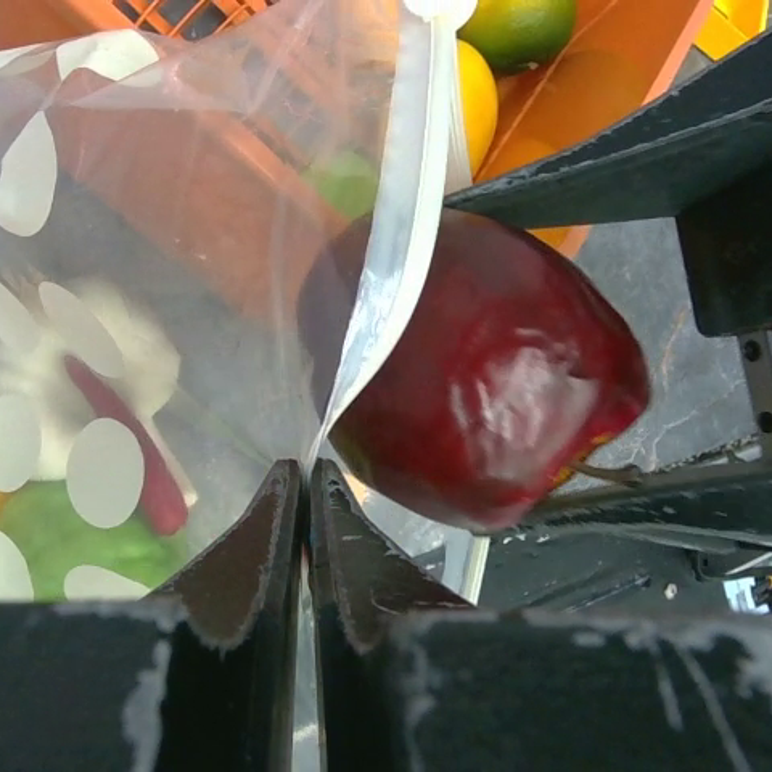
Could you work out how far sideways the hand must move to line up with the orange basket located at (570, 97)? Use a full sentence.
Seen from the wrist camera, the orange basket located at (570, 97) is offset from the fingertips by 145 mm to the right.

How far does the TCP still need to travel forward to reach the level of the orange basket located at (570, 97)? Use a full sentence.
Along where the gripper points, the separation between its tips and the orange basket located at (570, 97) is 284 mm.

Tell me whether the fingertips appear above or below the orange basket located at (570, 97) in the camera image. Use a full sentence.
The fingertips appear below the orange basket located at (570, 97) in the camera image.

